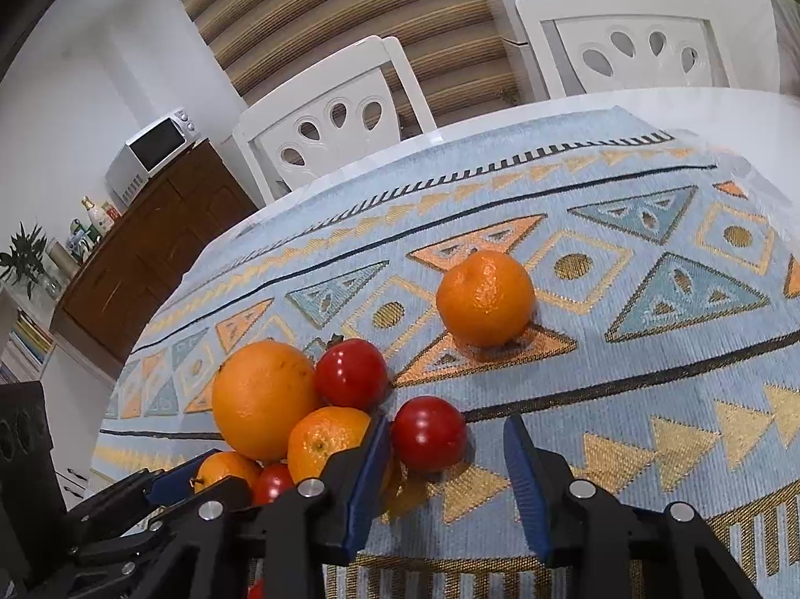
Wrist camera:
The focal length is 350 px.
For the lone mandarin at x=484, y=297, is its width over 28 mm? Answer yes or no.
Yes
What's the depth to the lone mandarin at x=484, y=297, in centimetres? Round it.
About 13 cm
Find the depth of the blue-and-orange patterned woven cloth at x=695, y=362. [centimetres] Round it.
About 11 cm
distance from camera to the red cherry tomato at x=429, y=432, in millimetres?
About 117 mm
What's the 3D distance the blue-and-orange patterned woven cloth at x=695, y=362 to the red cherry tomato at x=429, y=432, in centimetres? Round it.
About 11 cm
